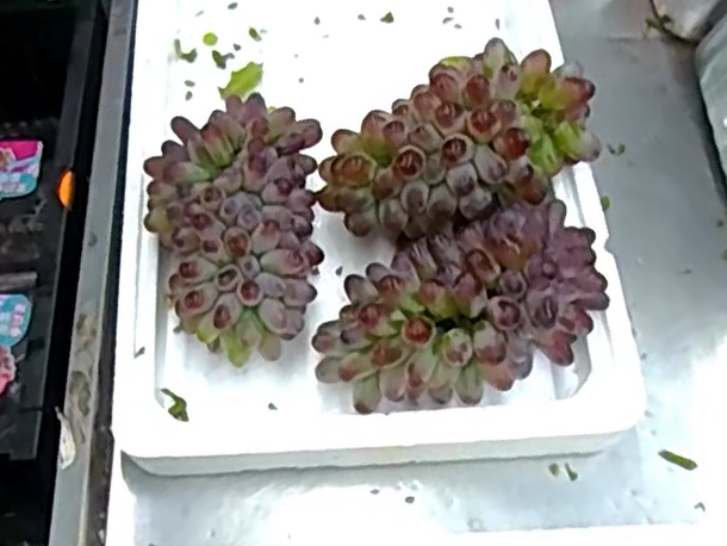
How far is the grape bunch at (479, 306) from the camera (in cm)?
45.8
